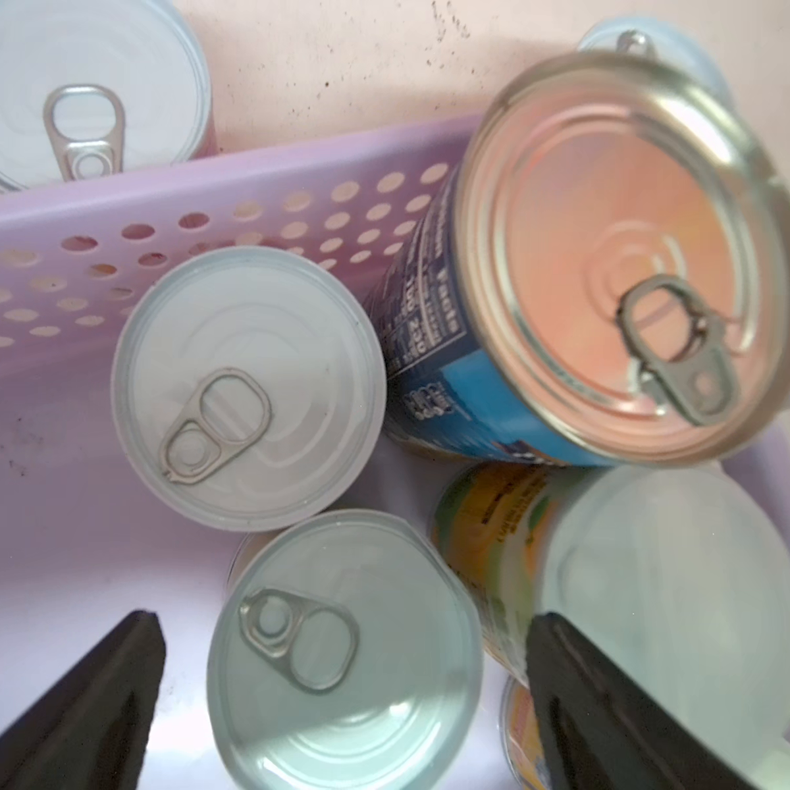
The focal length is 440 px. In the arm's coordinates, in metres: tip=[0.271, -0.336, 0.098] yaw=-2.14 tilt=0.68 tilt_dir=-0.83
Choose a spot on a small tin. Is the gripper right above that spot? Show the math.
Small tin: pixel (345, 657)
Where the gripper would land: (325, 605)
Gap right in the image ≈ 0.005 m
Gap up in the image ≈ -0.012 m
Image right, in the arm's axes = (cos(yaw), sin(yaw)) = (cos(-2.14), sin(-2.14)) = (-0.539, -0.842)
Image up, in the arm's axes = (-sin(yaw), cos(yaw)) = (0.842, -0.539)
Move = gap right · image right + gap up · image up = 0.005 · (-0.539, -0.842) + (-0.012) · (0.842, -0.539) = (-0.013, 0.002) m
New position = tip + move = (0.271, -0.336) + (-0.013, 0.002) = (0.258, -0.334) m
Distance to move = √((-0.013)² + 0.002²) = 0.013 m
Lined up (within 0.02 m)? 0.013 < 0.02, so yes
